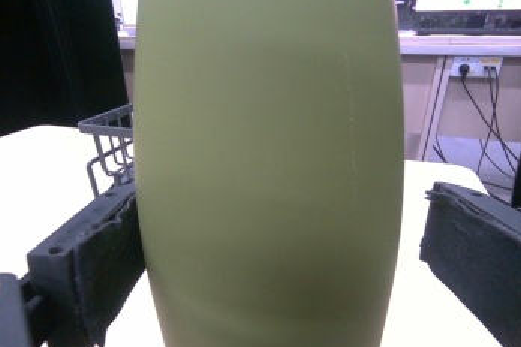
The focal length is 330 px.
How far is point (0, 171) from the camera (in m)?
0.468
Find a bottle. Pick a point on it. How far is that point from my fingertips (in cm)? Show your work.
Where the fingertips would meet: pixel (282, 200), depth ≈ 11.2 cm
Bottle: pixel (270, 162), depth ≈ 5.2 cm
Ahead = object depth − fingertip depth = 5.2 − 11.2 = -6.0 cm
Right of the fingertips ≈ -0.7 cm
Down from the fingertips ≈ -1.0 cm
Total distance = √(ahead² + right² + down²) = √((-6.0)² + (-0.7)² + (-1.0)²) = 6.1 cm
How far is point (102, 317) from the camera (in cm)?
6.9
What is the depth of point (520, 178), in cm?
119.9
